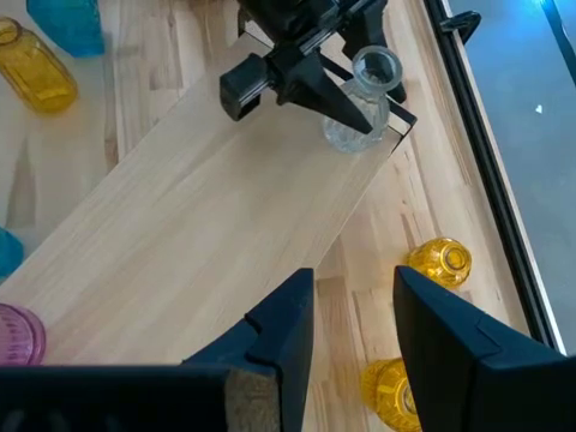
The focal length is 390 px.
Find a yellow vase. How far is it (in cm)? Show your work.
Location: (35, 72)
Edges: (8, 81), (47, 47)
Size in pixels = √((47 - 8)² + (81 - 47)²) = 52 px
Real size ≈ 5.8 cm
Distance = focal length · real size / size in pixels = 390 · 5.8 / 52 = 43.5 cm
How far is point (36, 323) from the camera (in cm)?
27.6
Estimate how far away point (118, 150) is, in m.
0.493
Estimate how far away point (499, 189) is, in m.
0.562
